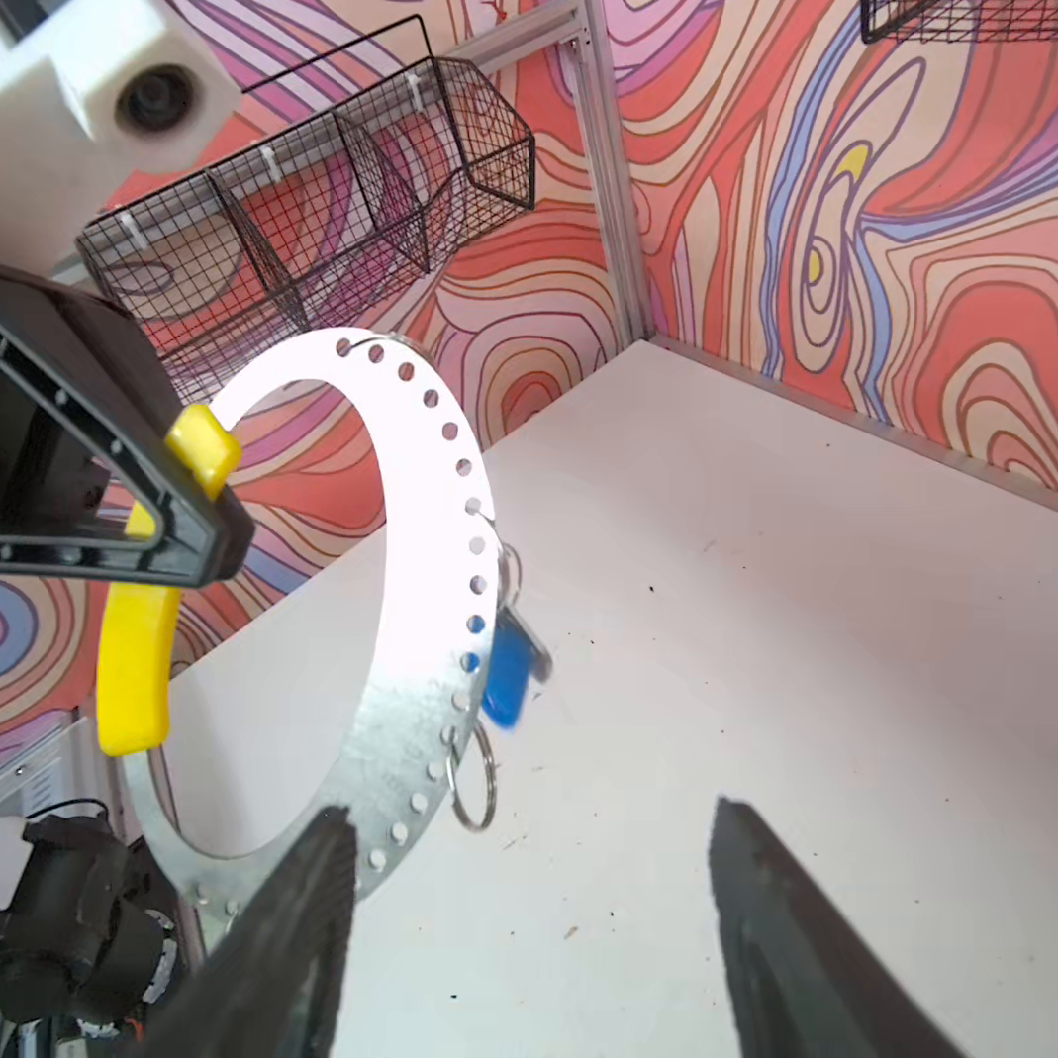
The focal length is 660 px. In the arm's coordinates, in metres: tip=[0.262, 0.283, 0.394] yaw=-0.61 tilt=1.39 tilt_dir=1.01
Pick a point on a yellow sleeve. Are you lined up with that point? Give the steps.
Yellow sleeve: at (137, 674)
Where the gripper would land, going straight down: below the image
Error right in the image ≈ -0.097 m
Error up in the image ≈ 0.054 m
Image right, in the arm's axes = (cos(yaw), sin(yaw)) = (cos(-0.61), sin(-0.61)) = (0.820, -0.573)
Image up, in the arm's axes = (-sin(yaw), cos(yaw)) = (0.573, 0.820)
Move = error right · image right + error up · image up = -0.097 · (0.820, -0.573) + 0.054 · (0.573, 0.820) = (-0.049, 0.100) m
New position = tip + move = (0.262, 0.283) + (-0.049, 0.100) = (0.213, 0.383) m
Length of the move = √((-0.049)² + 0.100²) = 0.111 m
Lined up (within 0.02 m)? 0.111 ≥ 0.02, so no
